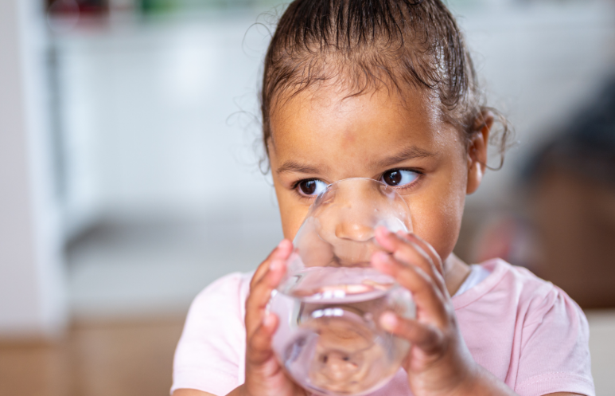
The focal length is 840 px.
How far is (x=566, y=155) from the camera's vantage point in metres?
2.68

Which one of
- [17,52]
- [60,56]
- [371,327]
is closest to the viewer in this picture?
[371,327]

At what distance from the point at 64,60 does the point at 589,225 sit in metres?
2.33

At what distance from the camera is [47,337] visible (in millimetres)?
2446

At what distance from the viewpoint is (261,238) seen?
3825mm

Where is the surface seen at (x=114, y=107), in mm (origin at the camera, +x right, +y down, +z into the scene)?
(-888, -413, 3877)

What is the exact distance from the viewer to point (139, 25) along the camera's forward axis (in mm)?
3962

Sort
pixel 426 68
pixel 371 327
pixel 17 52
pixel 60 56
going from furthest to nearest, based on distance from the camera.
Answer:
pixel 60 56 → pixel 17 52 → pixel 426 68 → pixel 371 327

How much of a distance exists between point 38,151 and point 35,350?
1.84ft

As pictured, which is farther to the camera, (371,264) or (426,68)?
(426,68)

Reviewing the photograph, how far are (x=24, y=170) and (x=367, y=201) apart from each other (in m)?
1.98

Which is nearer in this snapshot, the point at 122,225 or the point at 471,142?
the point at 471,142

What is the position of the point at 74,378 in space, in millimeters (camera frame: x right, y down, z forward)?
(-592, 457, 2155)

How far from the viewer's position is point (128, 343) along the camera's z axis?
240 centimetres

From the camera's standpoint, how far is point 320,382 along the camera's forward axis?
518 millimetres

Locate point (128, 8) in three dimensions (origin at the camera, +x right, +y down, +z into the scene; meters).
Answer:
(-0.87, -0.92, 4.09)

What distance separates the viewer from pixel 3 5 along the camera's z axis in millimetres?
2299

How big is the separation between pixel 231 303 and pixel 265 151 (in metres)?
0.14

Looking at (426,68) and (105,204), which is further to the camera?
(105,204)

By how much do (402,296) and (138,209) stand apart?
3.61 metres

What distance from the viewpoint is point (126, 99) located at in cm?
387

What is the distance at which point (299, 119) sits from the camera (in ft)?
2.07

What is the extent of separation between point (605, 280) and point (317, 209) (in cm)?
231
